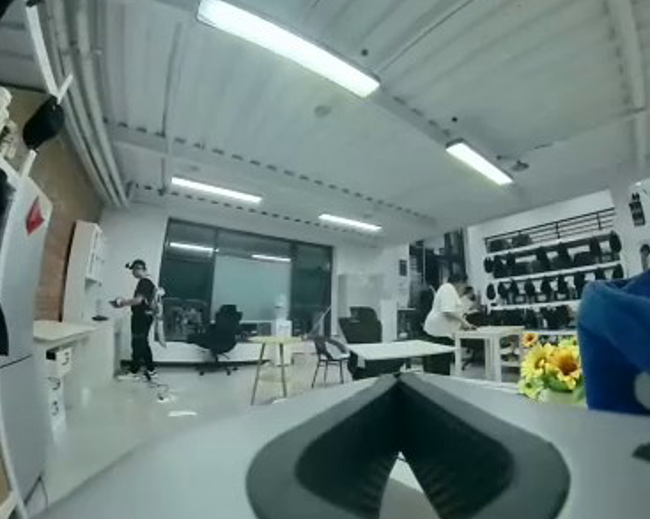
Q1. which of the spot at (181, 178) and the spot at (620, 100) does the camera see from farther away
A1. The spot at (181, 178) is deeper.

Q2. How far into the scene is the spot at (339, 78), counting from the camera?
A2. About 1.55 m from the camera.

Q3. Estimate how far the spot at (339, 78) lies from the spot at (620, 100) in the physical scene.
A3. They're about 2.72 m apart.

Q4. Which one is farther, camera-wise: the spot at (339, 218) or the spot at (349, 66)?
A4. That would be the spot at (339, 218).

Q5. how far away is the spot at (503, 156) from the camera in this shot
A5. Close to 2.65 m.

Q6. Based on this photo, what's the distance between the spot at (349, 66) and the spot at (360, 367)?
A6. Close to 2.53 m.

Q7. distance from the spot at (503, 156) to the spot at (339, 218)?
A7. That's roughly 2.65 m.

